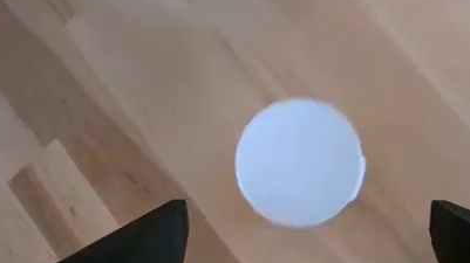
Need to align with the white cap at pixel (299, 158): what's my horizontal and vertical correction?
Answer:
Left: 0.3 centimetres and up: 0.7 centimetres.
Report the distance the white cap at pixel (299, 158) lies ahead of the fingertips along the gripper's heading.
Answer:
2.6 centimetres.
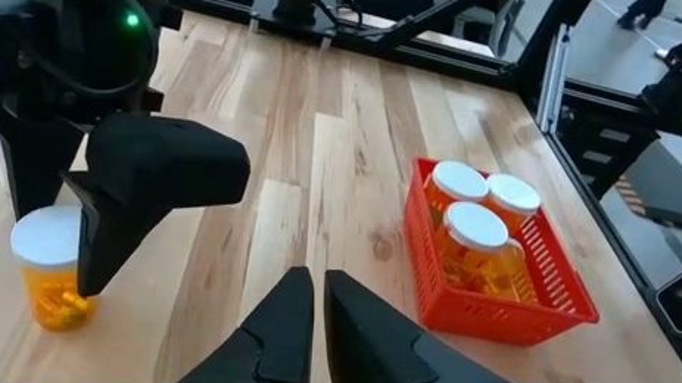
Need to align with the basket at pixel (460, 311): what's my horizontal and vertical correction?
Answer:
Right: 11.4 centimetres and down: 12.1 centimetres.
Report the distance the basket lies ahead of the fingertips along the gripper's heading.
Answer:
18.7 centimetres.
